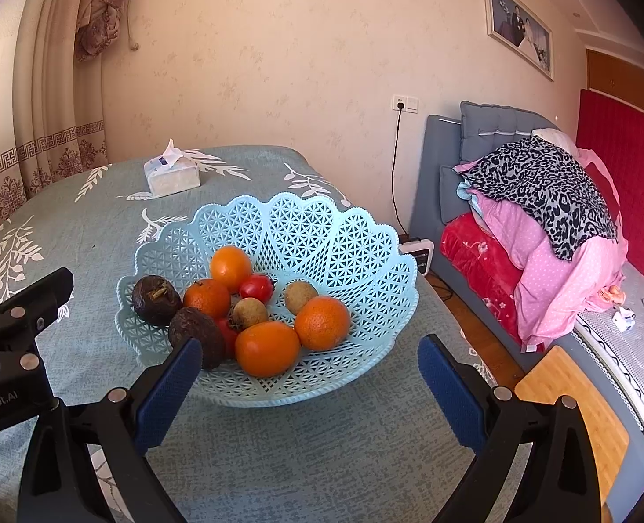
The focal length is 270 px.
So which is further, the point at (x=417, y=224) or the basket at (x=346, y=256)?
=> the point at (x=417, y=224)
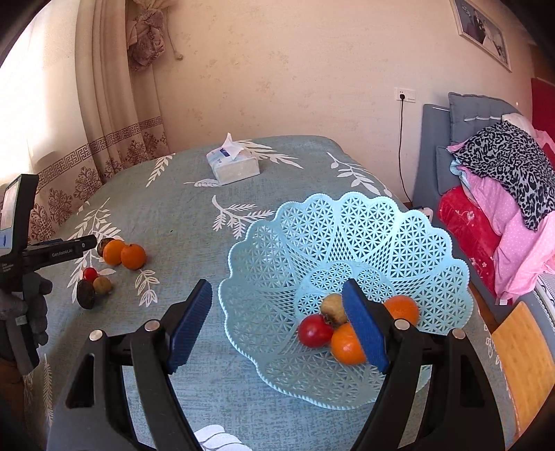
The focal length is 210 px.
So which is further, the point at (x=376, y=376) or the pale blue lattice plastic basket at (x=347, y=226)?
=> the pale blue lattice plastic basket at (x=347, y=226)
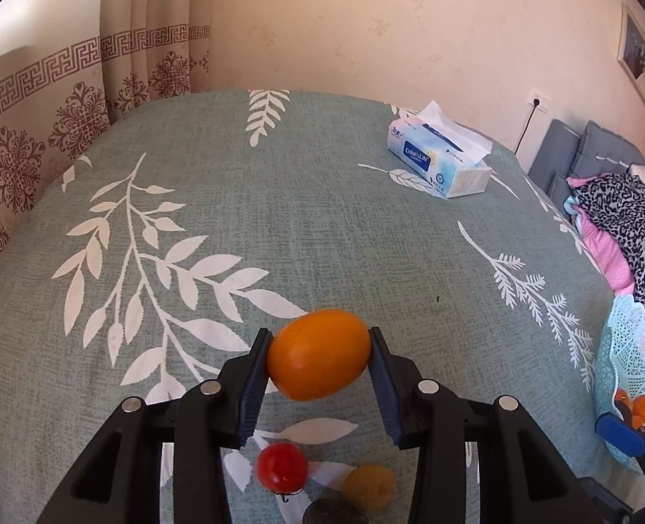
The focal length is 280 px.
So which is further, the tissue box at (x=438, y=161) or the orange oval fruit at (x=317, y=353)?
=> the tissue box
